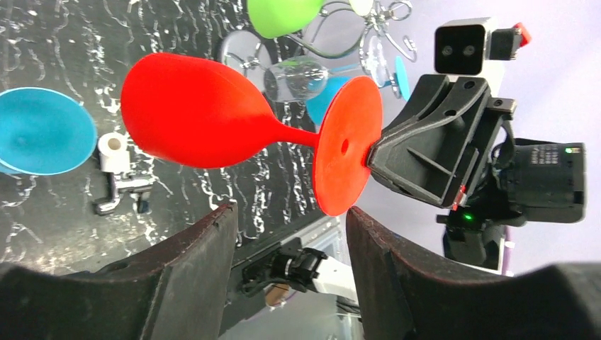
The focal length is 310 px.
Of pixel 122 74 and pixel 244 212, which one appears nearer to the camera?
pixel 122 74

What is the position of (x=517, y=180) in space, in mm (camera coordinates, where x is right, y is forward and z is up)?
(196, 266, -6)

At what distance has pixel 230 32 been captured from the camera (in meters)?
0.652

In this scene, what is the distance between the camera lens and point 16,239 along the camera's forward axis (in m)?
0.389

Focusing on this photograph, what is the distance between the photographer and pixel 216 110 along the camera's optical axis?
18.5cm

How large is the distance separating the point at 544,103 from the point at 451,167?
52.3cm

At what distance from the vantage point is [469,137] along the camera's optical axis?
0.227 metres

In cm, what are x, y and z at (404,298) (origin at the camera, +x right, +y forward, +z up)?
(2.5, 7.0, -2.9)

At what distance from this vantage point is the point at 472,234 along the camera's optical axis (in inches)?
12.07

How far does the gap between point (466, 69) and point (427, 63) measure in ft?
1.603

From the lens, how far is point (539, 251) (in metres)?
0.635

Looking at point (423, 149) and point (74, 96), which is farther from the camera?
point (74, 96)

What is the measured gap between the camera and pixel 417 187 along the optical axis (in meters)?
0.216

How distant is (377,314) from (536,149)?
10.38 inches

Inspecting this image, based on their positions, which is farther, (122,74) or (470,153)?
(122,74)

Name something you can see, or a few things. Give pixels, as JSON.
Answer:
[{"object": "glass", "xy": [198, 113]}]

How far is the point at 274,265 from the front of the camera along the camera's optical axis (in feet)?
2.302

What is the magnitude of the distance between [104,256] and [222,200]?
23.2cm
